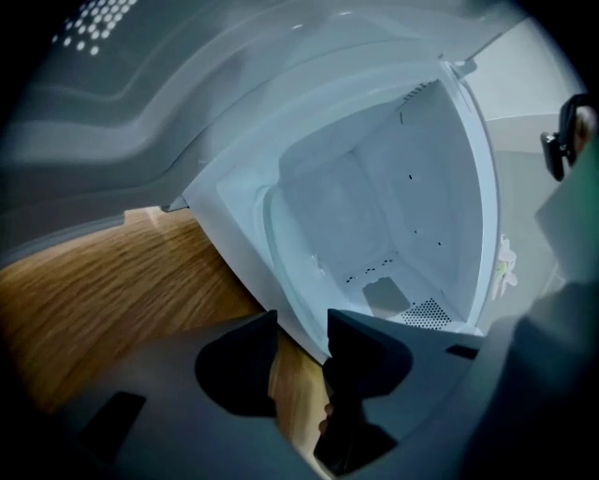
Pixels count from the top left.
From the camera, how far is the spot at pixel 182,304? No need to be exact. 3 inches
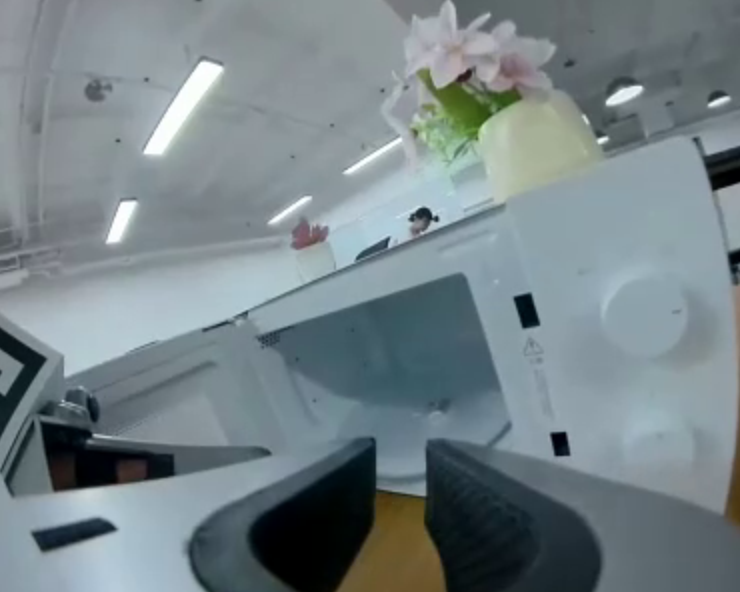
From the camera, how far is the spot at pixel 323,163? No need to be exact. 162 inches
